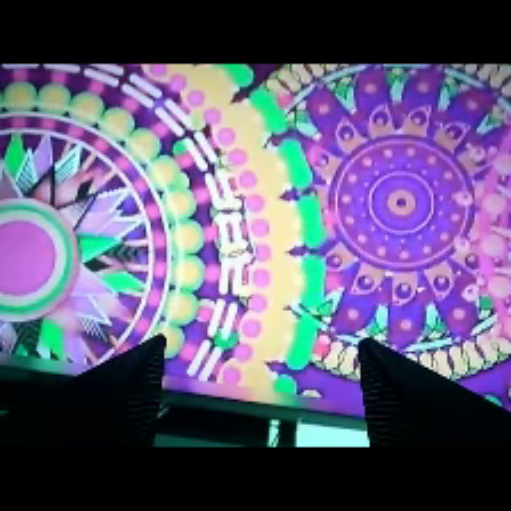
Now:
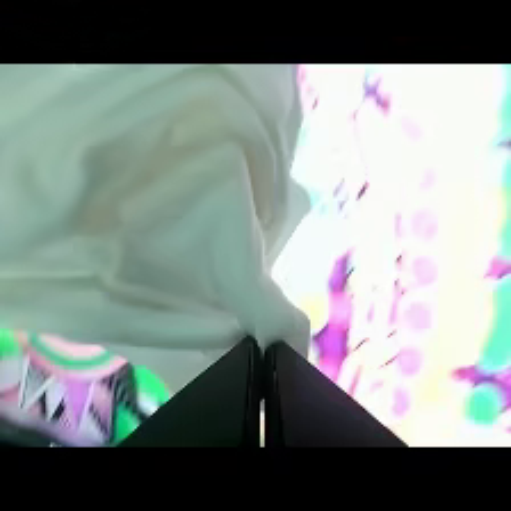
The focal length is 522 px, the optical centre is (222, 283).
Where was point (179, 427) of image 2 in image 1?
on the gripper
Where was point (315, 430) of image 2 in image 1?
on the gripper
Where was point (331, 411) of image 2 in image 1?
on the gripper
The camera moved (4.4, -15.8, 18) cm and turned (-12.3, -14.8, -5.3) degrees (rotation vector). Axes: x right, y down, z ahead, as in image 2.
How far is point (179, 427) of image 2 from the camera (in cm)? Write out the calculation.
Same point in image 1: it moves with the camera, so can't triangulate
Depth ≈ 10.9 cm
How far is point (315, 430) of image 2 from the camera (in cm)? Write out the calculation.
Same point in image 1: it moves with the camera, so can't triangulate
Depth ≈ 11.1 cm
